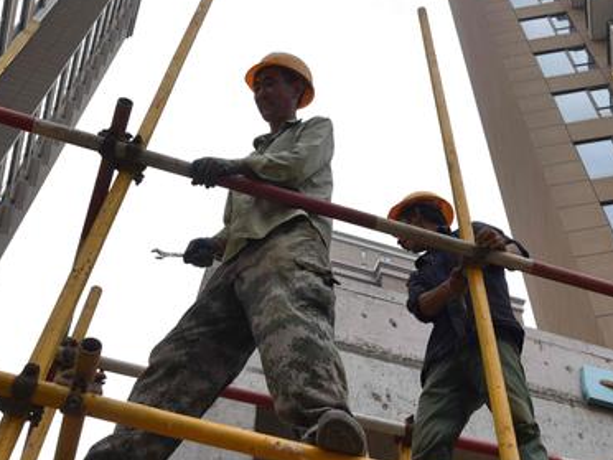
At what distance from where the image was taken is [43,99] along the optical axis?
36.0 meters

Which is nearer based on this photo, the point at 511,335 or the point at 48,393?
the point at 48,393

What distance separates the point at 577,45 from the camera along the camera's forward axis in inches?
1024

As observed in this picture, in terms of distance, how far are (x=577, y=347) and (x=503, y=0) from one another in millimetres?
25208

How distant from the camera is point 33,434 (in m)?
3.87

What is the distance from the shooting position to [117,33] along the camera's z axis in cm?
5331

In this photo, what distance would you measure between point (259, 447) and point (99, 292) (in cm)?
265

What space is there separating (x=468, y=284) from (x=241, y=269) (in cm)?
109

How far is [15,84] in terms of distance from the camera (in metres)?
34.4

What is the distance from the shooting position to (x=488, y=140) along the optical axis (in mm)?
29416

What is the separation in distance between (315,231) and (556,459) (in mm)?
2026

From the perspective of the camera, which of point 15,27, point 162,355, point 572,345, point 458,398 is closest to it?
point 162,355

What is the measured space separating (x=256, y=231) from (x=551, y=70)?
2389cm

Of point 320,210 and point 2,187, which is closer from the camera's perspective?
point 320,210

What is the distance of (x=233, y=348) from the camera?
3.43m

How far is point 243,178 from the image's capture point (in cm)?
340

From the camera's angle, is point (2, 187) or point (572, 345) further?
point (2, 187)

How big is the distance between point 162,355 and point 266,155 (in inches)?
39.1

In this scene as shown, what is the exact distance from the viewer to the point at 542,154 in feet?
71.9

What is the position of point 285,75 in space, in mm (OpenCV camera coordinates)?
(-118, -887, 4320)

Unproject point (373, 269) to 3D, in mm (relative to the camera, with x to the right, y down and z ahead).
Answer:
(750, 436, 8648)

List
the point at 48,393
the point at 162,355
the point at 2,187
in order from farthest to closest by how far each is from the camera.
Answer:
the point at 2,187
the point at 162,355
the point at 48,393

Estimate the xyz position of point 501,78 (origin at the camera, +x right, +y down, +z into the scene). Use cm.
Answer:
(680, -528, 2622)
